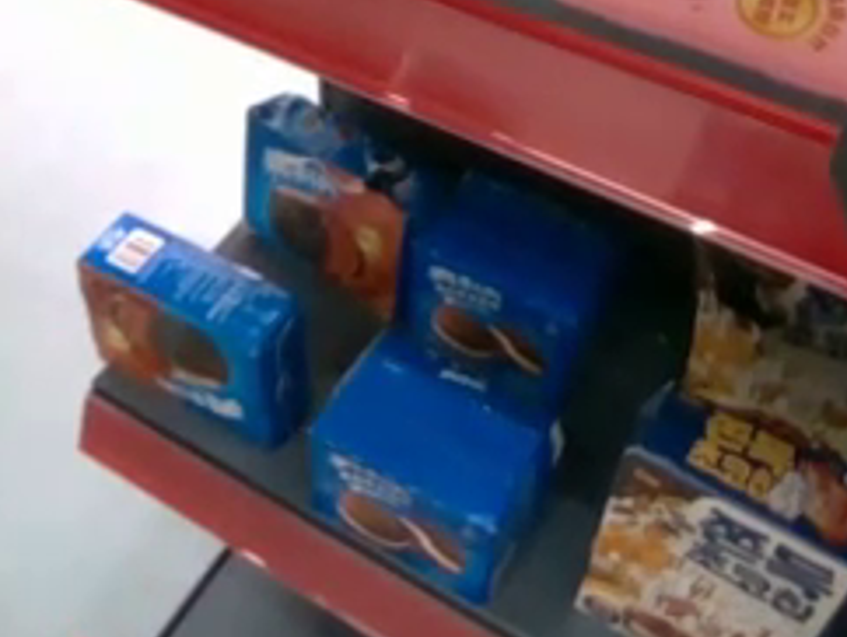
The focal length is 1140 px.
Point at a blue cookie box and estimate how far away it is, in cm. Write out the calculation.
Position in the image: (215, 295)
Edge pixels: (81, 259), (306, 386)
Apparent size = √((306 - 81)² + (386 - 259)²) = 258 px
True size ≈ 14.8 cm
Depth = focal length · true size / apparent size = 1140 · 14.8 / 258 = 65.4 cm
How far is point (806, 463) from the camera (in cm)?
48.7
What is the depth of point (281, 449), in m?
0.659
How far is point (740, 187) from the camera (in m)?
0.288
